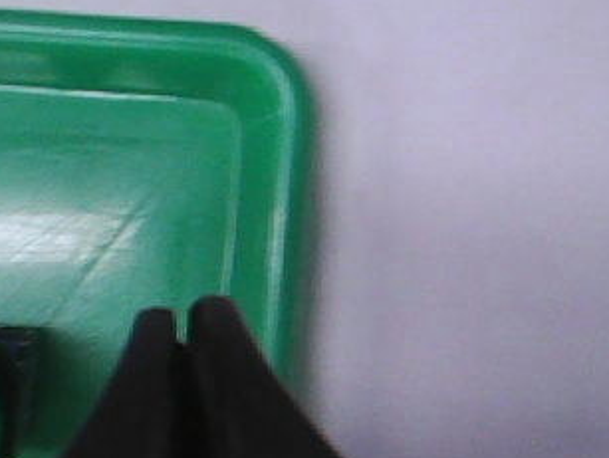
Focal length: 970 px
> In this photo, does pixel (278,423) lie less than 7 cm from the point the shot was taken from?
no
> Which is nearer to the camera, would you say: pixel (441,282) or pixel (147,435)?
pixel (147,435)
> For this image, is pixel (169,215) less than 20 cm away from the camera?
no
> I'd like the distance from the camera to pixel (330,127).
32.2 cm
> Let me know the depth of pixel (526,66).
33.0 cm
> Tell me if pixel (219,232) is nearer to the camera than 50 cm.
yes
